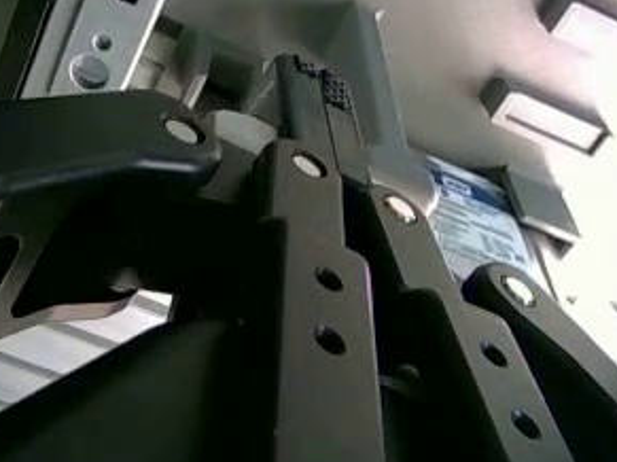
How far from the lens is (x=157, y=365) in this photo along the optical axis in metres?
0.083

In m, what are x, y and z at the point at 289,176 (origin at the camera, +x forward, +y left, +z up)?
(0.117, 0.003, 0.008)

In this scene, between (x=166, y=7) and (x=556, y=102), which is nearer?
(x=166, y=7)

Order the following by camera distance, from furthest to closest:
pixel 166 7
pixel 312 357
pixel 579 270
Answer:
pixel 579 270 → pixel 166 7 → pixel 312 357

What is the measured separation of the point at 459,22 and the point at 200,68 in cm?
11.7

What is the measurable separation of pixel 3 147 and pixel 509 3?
0.314m

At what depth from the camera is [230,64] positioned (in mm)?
369

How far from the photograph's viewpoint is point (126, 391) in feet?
0.257

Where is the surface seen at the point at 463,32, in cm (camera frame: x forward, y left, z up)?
(37.5, -6.9, 8.9)

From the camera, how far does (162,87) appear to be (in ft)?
1.268

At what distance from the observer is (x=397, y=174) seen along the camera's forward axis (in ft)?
0.842

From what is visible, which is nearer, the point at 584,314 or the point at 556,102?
the point at 556,102

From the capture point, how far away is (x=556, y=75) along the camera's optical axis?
0.389 meters

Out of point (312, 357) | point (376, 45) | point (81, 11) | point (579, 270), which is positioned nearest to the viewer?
point (312, 357)

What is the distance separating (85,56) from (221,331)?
5.01 inches

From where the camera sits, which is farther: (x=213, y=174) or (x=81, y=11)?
(x=81, y=11)

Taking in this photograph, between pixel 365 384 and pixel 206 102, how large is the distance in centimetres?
30.1

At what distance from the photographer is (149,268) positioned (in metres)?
0.114

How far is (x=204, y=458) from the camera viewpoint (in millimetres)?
75

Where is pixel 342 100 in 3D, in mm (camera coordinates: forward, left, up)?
(157, -6, 24)

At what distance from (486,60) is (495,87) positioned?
1.5 centimetres

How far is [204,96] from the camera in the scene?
37.2cm

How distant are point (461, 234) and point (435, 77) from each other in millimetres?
77
